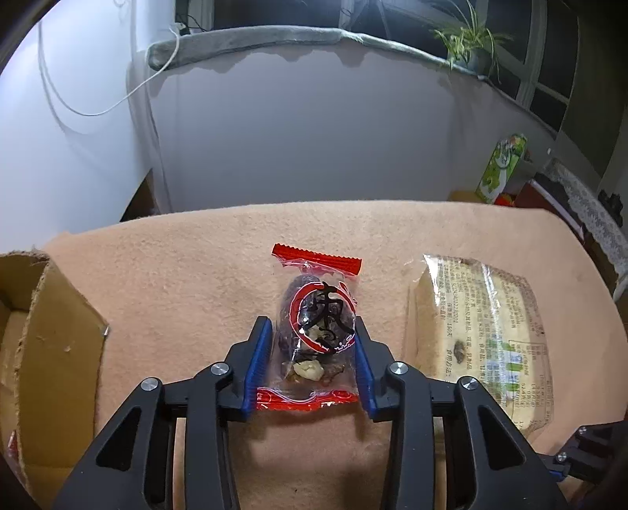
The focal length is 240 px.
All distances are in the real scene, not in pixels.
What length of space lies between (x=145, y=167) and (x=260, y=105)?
0.323m

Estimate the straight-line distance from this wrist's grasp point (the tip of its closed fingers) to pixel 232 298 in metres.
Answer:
0.046

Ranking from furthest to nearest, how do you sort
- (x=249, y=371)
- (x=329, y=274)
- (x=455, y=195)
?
(x=455, y=195), (x=329, y=274), (x=249, y=371)

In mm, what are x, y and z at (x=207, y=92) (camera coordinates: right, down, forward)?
(-227, -375, 407)

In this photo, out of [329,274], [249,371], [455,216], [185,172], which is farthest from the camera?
[185,172]

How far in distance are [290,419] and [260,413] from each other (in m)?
0.014

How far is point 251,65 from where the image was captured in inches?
15.14

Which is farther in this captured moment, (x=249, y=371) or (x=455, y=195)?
(x=455, y=195)

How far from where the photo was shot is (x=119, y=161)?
345mm

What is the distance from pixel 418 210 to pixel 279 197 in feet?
1.672

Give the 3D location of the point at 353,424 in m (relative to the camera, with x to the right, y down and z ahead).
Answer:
(0.020, 0.076, 0.092)

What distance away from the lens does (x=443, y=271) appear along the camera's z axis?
118 millimetres

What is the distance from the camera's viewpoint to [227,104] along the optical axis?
440 mm

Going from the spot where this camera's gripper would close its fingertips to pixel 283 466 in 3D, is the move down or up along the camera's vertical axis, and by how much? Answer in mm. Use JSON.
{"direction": "down", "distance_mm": 55}

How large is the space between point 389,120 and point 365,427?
0.657 m

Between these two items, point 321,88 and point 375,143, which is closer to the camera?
point 321,88

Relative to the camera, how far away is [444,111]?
1.713 ft

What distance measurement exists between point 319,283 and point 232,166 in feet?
1.832

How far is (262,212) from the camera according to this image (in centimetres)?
18.2

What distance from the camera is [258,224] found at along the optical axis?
0.173 m

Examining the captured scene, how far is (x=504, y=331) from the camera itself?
90 mm

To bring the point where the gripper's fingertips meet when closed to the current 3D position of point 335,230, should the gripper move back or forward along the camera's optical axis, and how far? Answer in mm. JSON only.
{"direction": "forward", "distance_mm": 45}

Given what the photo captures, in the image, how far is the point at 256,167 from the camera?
0.578m

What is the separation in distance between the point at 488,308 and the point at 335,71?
56.3 centimetres

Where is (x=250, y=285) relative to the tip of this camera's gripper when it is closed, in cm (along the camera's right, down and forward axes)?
(-3.4, -2.0, 0.8)

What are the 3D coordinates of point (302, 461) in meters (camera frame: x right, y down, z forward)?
(-0.003, 0.088, 0.079)

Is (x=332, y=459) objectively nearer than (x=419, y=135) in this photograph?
Yes
